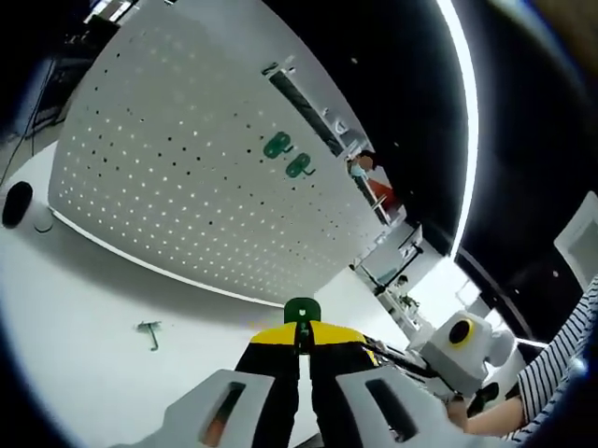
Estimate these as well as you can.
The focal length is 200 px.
farther from viewpoint pixel (405, 249) vs pixel (199, 157): Pixel (405, 249).
the spare hook seen at (149, 332) depth value: 7.9 inches.
